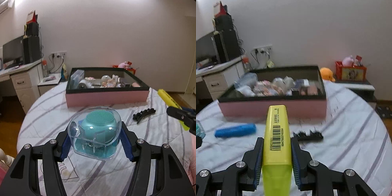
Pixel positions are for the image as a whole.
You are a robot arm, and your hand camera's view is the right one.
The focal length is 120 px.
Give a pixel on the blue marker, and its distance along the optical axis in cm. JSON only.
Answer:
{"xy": [235, 130], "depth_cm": 23.2}

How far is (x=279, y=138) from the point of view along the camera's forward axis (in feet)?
0.338

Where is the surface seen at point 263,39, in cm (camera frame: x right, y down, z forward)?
(-33.6, -71.0, 130.8)

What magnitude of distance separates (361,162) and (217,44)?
4.771 feet

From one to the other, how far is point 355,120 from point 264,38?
1.385 m

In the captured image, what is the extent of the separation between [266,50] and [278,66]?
24.5 centimetres

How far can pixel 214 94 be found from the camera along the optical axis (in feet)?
3.732

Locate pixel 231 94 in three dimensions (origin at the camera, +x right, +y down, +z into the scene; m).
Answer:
(-0.191, -0.012, 0.344)

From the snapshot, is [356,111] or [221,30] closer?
[356,111]

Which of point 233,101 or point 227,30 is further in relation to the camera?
point 227,30

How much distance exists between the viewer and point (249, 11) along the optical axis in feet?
3.716

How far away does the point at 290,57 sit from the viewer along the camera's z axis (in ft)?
4.553

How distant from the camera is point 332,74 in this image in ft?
3.803

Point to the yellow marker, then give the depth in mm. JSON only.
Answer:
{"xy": [277, 139], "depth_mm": 102}

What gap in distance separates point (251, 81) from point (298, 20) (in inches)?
44.62

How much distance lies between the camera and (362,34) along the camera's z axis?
1.116 m

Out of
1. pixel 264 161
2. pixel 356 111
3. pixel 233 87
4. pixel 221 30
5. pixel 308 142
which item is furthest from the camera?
pixel 221 30

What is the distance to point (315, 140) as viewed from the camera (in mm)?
213

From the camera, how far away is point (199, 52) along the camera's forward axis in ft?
4.187
